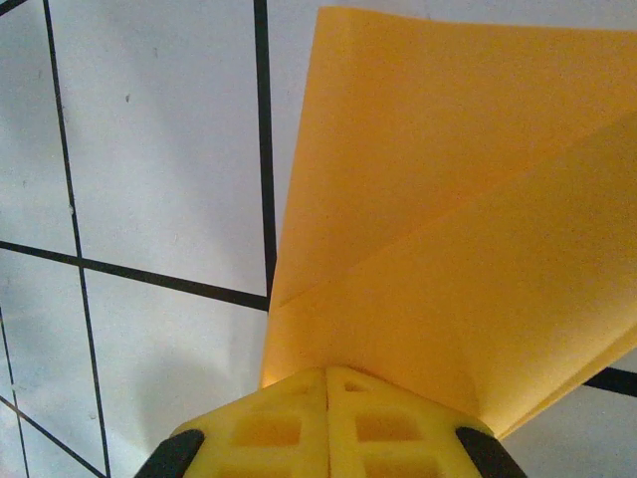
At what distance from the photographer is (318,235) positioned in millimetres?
84

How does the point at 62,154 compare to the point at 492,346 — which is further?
the point at 62,154

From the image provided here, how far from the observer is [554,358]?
63 mm

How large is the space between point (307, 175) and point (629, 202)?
0.182 feet

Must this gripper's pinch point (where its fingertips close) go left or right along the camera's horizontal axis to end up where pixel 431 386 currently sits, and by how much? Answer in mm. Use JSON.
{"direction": "right", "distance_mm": 19}

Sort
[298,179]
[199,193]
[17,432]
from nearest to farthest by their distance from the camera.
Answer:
[298,179]
[199,193]
[17,432]

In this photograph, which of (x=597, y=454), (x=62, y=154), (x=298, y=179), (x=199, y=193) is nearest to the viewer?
(x=597, y=454)

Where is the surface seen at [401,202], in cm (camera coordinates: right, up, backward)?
(1.6, 0.8, -7.3)

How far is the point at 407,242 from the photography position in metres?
0.073

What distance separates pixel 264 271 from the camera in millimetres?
100

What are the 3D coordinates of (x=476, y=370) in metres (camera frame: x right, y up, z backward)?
(0.028, -0.023, -0.069)

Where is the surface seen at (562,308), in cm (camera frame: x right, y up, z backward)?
(3.8, -1.0, -6.1)

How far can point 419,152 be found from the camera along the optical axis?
70mm

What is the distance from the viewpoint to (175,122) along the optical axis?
0.110 metres

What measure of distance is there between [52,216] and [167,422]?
0.318 ft

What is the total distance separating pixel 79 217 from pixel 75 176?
15 mm

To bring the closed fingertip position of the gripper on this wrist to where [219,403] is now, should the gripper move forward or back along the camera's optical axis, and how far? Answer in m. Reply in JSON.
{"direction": "forward", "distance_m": 0.027}

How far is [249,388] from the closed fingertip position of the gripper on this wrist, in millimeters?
29

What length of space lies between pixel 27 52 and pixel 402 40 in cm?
15.6

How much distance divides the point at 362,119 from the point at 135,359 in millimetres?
121

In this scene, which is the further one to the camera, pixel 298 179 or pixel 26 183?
pixel 26 183

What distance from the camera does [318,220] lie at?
84 mm

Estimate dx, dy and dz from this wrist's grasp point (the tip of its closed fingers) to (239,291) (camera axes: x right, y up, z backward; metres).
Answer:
(-0.023, 0.021, -0.013)

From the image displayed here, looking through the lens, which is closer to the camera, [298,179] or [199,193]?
[298,179]

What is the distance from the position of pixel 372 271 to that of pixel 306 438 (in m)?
0.033

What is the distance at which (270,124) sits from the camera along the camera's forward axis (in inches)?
3.60

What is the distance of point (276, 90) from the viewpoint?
0.292 ft
